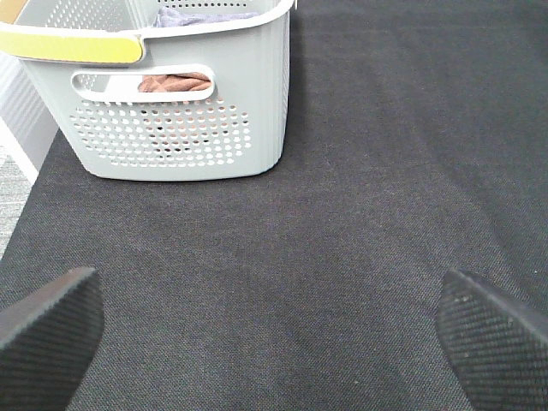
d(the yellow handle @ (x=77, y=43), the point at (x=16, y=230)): 8.4 inches
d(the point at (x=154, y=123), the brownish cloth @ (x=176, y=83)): 2.2 inches
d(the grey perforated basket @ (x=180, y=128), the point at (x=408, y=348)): 10.2 inches
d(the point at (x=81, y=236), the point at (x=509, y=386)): 15.3 inches
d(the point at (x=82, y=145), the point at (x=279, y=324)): 9.7 inches
